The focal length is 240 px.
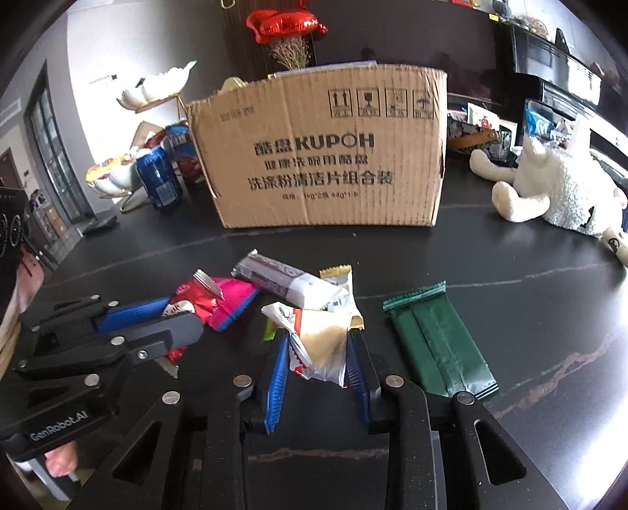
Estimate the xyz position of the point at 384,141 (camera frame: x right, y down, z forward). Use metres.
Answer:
(0.053, -0.103, 0.168)

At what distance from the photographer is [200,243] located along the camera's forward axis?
0.874 ft

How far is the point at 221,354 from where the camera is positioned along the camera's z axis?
16.2 cm

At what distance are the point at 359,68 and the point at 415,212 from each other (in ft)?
0.453

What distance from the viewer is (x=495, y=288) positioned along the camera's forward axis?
0.164 m

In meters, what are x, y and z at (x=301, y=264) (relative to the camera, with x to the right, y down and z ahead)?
(-0.015, -0.005, 0.216)

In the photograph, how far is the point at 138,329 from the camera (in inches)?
3.51

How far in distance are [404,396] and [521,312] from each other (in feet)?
0.516

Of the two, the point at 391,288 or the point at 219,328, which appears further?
the point at 391,288

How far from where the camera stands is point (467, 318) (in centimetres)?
15.2

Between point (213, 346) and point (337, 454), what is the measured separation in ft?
0.389

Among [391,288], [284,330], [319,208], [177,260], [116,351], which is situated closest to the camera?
[116,351]

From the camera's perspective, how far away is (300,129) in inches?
6.79

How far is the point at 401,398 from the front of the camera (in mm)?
66

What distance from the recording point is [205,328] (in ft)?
0.586

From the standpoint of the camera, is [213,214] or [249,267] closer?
[249,267]

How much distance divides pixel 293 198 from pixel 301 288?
0.327 feet

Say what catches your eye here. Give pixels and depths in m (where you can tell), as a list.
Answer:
- clear cake packet (324, 341)
- cardboard box (325, 157): 0.188 m
